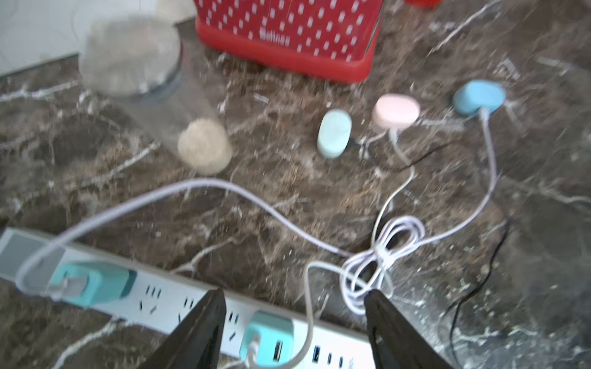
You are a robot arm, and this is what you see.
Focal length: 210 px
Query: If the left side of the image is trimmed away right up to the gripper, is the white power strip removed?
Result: Yes
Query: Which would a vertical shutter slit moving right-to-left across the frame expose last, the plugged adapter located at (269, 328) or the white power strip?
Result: The white power strip
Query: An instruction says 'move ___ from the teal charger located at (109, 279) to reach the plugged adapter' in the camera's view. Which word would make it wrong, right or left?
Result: Left
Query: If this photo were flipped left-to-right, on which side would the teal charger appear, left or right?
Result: Right
